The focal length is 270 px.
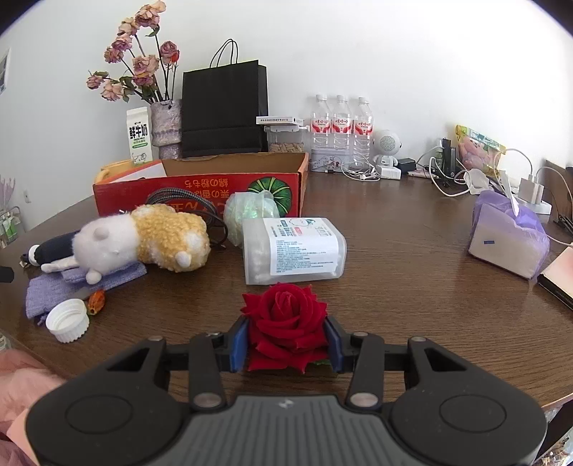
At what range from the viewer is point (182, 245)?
0.209 m

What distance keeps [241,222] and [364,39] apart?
75.4 centimetres

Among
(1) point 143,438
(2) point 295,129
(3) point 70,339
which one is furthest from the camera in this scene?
(2) point 295,129

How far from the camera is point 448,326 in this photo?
0.564ft

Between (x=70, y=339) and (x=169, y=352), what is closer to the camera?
(x=169, y=352)

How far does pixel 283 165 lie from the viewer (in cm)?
49.9

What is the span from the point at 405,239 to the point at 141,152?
766 millimetres

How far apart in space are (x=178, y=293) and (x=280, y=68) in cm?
75.7

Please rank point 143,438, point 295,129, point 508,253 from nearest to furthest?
point 143,438, point 508,253, point 295,129

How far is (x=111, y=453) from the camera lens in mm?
32

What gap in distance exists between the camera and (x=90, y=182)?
0.929 meters

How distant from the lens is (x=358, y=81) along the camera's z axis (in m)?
0.646

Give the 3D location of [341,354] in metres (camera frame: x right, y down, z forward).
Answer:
(0.020, 0.035, 0.093)

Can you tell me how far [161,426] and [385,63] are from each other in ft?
2.937

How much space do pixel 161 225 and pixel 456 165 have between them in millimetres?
818

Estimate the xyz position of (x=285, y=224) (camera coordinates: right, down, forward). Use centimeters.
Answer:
(-0.2, -3.0, 22.9)

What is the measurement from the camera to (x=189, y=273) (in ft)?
0.784

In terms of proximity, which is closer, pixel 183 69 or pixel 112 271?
pixel 112 271

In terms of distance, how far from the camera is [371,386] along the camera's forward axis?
62 millimetres

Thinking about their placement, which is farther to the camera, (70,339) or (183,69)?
(183,69)

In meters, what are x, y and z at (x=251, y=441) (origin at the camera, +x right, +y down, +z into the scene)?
(-0.007, 0.036, 0.043)

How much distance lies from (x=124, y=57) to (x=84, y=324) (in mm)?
1046

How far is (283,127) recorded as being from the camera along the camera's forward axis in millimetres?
634
